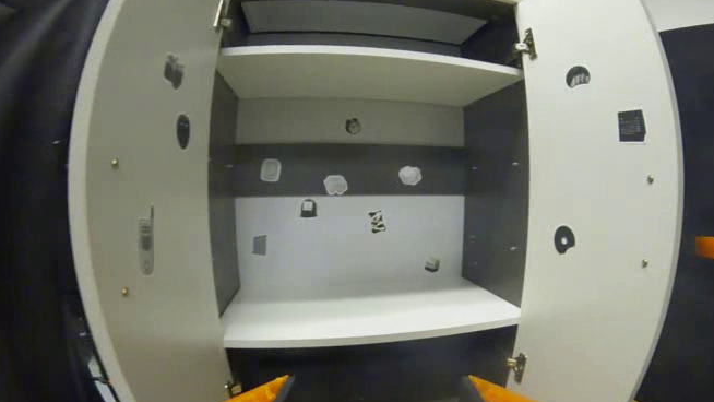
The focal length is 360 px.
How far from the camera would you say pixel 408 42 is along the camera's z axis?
70.7cm

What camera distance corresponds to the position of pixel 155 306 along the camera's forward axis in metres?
0.234

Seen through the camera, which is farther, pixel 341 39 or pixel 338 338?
pixel 341 39

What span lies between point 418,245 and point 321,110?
0.376 m

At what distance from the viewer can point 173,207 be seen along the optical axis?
294 millimetres

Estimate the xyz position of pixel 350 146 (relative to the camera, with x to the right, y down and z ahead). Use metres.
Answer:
(-0.013, -0.124, 0.697)

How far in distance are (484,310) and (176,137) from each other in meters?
0.502

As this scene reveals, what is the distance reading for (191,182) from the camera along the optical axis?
13.65 inches

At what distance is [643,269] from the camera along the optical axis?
10.12 inches

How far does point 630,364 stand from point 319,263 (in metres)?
0.575

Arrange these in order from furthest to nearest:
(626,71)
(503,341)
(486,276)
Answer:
1. (486,276)
2. (503,341)
3. (626,71)

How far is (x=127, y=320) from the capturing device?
0.610 feet

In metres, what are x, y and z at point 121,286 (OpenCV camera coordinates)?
(-0.159, 0.060, 0.188)

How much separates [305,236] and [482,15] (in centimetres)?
59.5

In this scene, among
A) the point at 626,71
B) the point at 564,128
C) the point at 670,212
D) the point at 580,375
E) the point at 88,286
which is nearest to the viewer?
the point at 88,286

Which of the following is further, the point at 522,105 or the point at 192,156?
the point at 522,105

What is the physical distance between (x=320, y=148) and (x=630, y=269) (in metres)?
0.579

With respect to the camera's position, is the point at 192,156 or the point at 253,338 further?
the point at 253,338

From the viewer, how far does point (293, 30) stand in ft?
2.130

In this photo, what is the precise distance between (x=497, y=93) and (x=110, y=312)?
2.194 feet

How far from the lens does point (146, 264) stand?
0.760 feet

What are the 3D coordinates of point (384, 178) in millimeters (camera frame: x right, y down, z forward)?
(56, -52, 708)

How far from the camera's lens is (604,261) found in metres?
0.316
